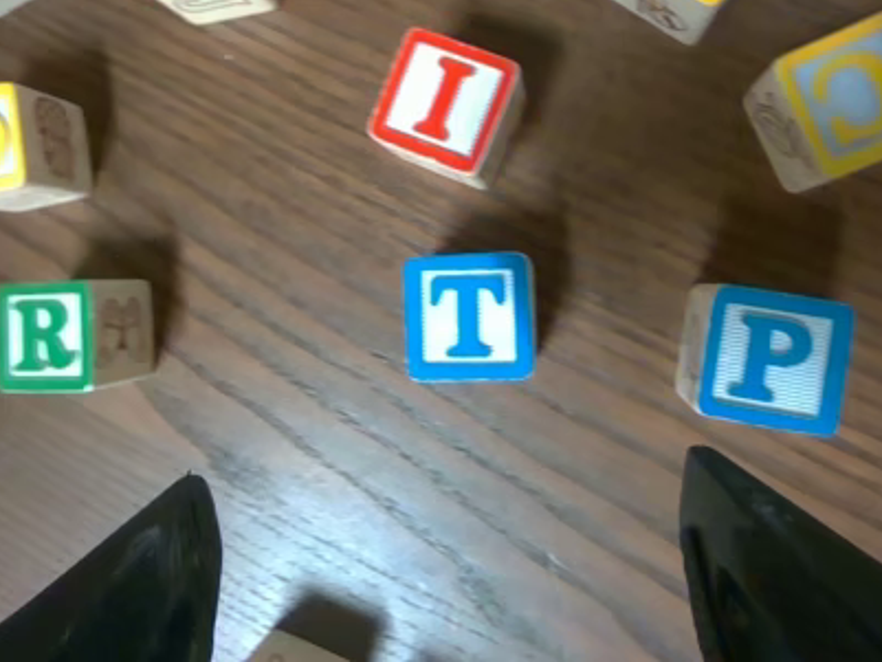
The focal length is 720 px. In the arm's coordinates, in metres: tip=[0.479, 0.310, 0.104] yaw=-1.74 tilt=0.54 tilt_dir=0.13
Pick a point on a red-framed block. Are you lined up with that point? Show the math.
Red-framed block: at (447, 111)
Spot straight below the gripper: (496, 420)
Gap right in the image ≈ -0.009 m
Gap up in the image ≈ 0.078 m
Image right, in the arm's axes = (cos(yaw), sin(yaw)) = (cos(-1.74), sin(-1.74)) = (-0.168, -0.986)
Image up, in the arm's axes = (-sin(yaw), cos(yaw)) = (0.986, -0.168)
Move = gap right × image right + gap up × image up = -0.009 × (-0.168, -0.986) + 0.078 × (0.986, -0.168) = (0.078, -0.004) m
Target = tip + move = (0.479, 0.310) + (0.078, -0.004) = (0.557, 0.306) m
Distance to move = √(0.078² + (-0.004)²) = 0.078 m
Lined up (within 0.02 m)? 0.078 ≥ 0.02, so no
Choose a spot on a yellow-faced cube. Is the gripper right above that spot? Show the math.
Yellow-faced cube: at (847, 104)
Spot straight below the gripper: (496, 420)
Gap right in the image ≈ 0.080 m
Gap up in the image ≈ 0.076 m
Image right, in the arm's axes = (cos(yaw), sin(yaw)) = (cos(-1.74), sin(-1.74)) = (-0.168, -0.986)
Image up, in the arm's axes = (-sin(yaw), cos(yaw)) = (0.986, -0.168)
Move = gap right × image right + gap up × image up = 0.080 × (-0.168, -0.986) + 0.076 × (0.986, -0.168) = (0.061, -0.092) m
Target = tip + move = (0.479, 0.310) + (0.061, -0.092) = (0.540, 0.218) m
Distance to move = √(0.061² + (-0.092)²) = 0.110 m
Lined up (within 0.02 m)? 0.110 ≥ 0.02, so no
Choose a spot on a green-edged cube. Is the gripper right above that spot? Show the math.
Green-edged cube: at (71, 324)
Spot straight below the gripper: (496, 420)
Gap right in the image ≈ -0.112 m
Gap up in the image ≈ 0.026 m
Image right, in the arm's axes = (cos(yaw), sin(yaw)) = (cos(-1.74), sin(-1.74)) = (-0.168, -0.986)
Image up, in the arm's axes = (-sin(yaw), cos(yaw)) = (0.986, -0.168)
Move = gap right × image right + gap up × image up = -0.112 × (-0.168, -0.986) + 0.026 × (0.986, -0.168) = (0.044, 0.106) m
Target = tip + move = (0.479, 0.310) + (0.044, 0.106) = (0.523, 0.416) m
Distance to move = √(0.044² + 0.106²) = 0.115 m
Lined up (within 0.02 m)? 0.115 ≥ 0.02, so no
